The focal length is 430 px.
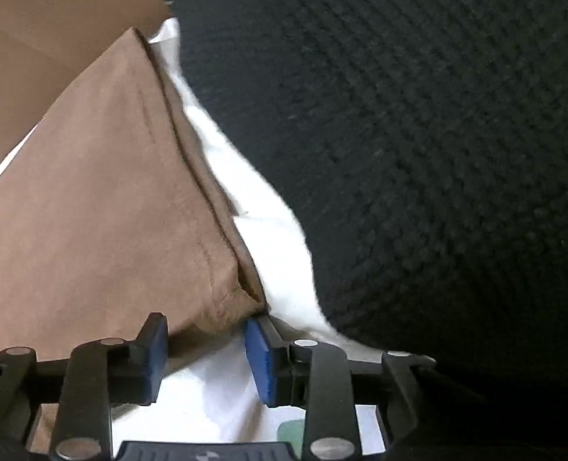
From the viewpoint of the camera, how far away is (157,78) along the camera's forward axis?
0.206 metres

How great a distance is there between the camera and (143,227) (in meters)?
0.192

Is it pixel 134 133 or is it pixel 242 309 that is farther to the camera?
pixel 134 133

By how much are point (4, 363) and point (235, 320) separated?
9.3 cm

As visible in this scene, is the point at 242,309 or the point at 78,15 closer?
the point at 242,309

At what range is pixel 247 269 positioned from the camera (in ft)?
0.539

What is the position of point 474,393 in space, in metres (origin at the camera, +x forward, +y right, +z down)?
(0.070, 0.036, 0.030)

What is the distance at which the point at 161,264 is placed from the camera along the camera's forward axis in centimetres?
18.1

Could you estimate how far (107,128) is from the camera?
0.217 m

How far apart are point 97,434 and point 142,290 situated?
12.8cm

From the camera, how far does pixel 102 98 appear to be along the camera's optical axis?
0.223 meters

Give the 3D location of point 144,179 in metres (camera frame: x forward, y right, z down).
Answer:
(0.198, -0.066, -0.025)

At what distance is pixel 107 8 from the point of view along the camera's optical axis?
0.779 ft

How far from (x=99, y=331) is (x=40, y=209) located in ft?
0.329

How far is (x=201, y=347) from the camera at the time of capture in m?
0.161

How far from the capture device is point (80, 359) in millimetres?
83

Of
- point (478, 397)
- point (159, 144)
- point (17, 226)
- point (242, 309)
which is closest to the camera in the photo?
point (478, 397)

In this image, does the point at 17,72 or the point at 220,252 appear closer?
the point at 220,252

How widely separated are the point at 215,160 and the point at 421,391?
142 millimetres

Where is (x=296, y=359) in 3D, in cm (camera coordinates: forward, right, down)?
(10.1, 0.3, 3.1)

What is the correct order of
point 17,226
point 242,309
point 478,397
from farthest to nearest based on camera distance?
point 17,226 → point 242,309 → point 478,397

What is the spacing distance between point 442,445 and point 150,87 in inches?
8.04

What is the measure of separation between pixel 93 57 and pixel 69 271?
0.159 meters
